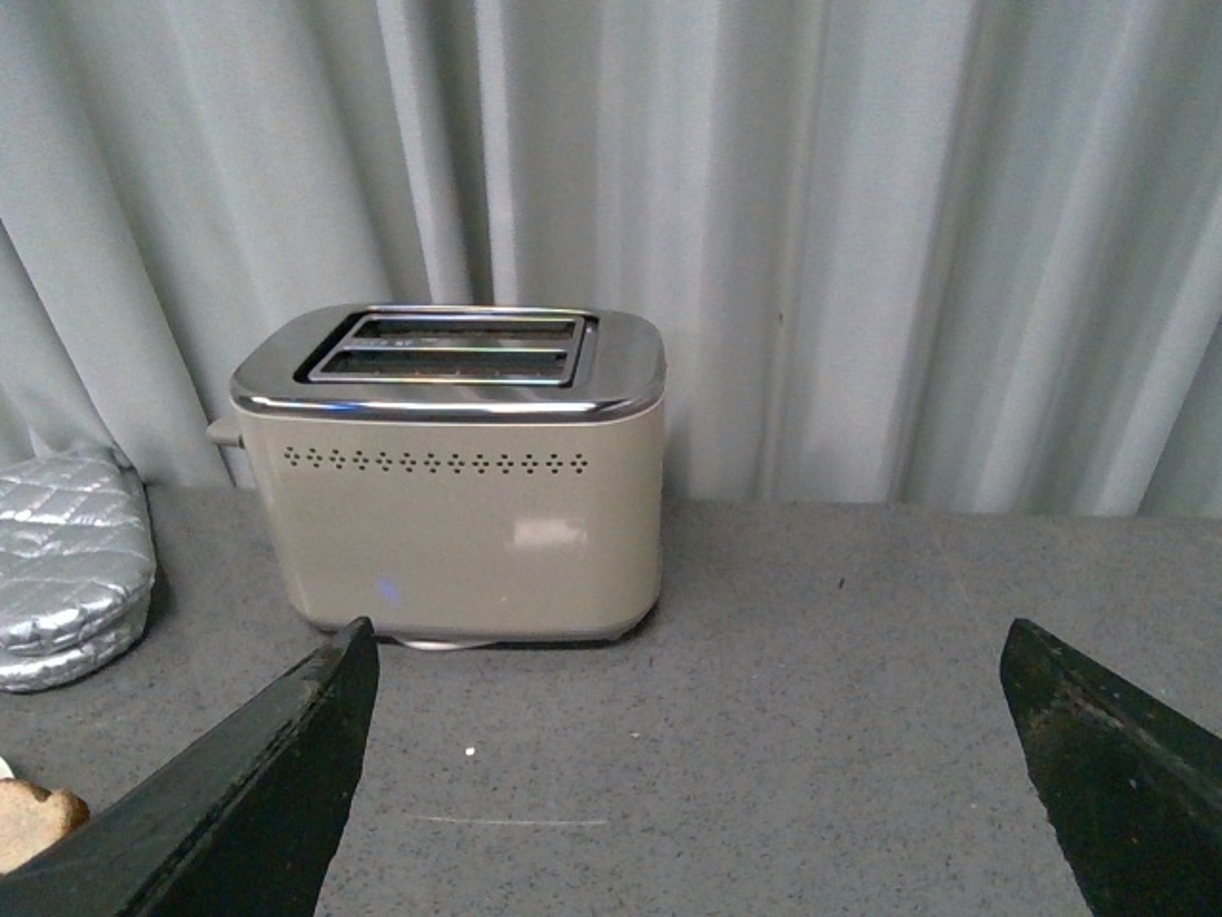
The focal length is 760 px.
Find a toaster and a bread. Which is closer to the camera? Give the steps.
Toaster: pixel (455, 459), depth ≈ 41.6 cm
Bread: pixel (41, 816), depth ≈ 37.2 cm
Comparison: 37.2 < 41.6
Answer: bread
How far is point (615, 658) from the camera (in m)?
0.492
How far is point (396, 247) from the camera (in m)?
0.591
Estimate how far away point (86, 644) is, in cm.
47.1
